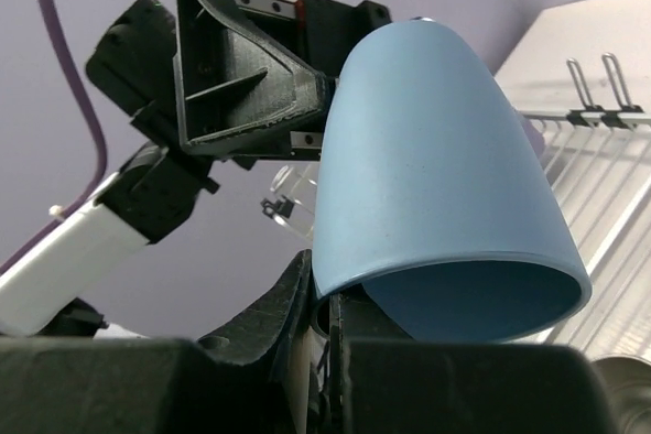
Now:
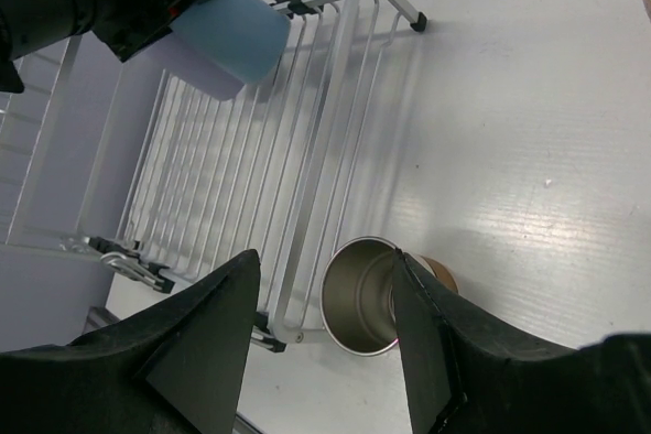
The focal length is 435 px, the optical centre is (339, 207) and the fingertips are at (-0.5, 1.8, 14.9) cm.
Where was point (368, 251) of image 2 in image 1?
[625, 369]
